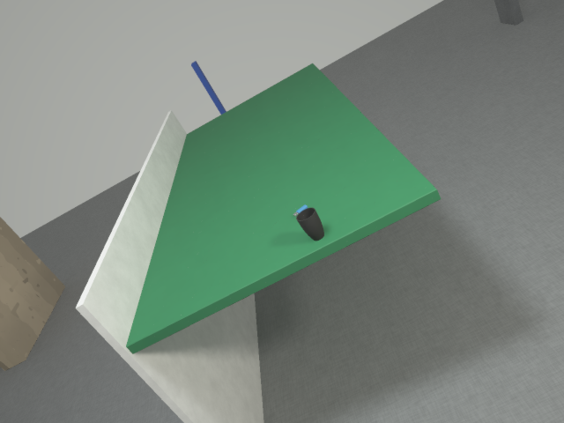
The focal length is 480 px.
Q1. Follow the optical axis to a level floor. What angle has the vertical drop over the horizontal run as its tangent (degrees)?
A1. 25

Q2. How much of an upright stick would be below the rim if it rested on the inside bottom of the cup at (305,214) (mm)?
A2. 65

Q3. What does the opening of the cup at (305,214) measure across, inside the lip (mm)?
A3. 45

